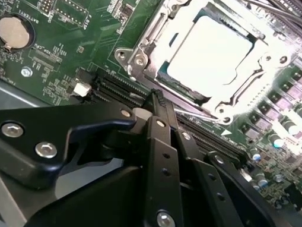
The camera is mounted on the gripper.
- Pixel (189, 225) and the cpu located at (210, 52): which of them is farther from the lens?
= cpu located at (210, 52)
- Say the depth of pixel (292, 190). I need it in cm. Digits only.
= 21.8
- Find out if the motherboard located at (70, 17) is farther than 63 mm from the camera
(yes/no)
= yes
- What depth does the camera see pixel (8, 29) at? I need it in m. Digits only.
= 0.147
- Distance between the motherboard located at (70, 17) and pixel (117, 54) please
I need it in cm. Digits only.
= 3.8
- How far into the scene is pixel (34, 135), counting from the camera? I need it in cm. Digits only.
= 7.5
